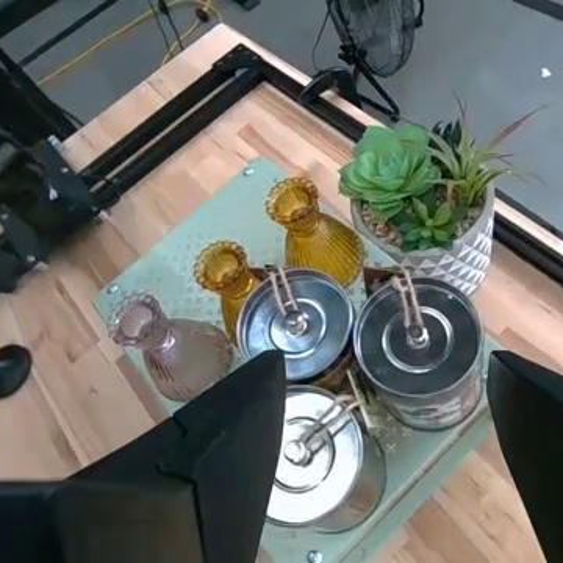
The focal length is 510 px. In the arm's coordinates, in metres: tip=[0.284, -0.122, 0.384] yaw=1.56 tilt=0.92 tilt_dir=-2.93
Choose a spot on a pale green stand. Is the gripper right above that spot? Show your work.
Pale green stand: pixel (426, 454)
Where the gripper would land: (481, 525)
Offset right in the image ≈ -0.026 m
Offset up in the image ≈ 0.035 m
Image right, in the arm's axes = (cos(yaw), sin(yaw)) = (cos(1.56), sin(1.56)) = (0.011, 1.000)
Image up, in the arm's axes = (-sin(yaw), cos(yaw)) = (-1.000, 0.011)
Move = offset right * image right + offset up * image up = -0.026 * (0.011, 1.000) + 0.035 * (-1.000, 0.011) = (-0.035, -0.026) m
Goal = tip + move = (0.284, -0.122) + (-0.035, -0.026) = (0.249, -0.148) m
Distance to move = sqrt((-0.035)^2 + (-0.026)^2) = 0.044 m
Lined up (within 0.02 m)? 0.044 >= 0.02, so no
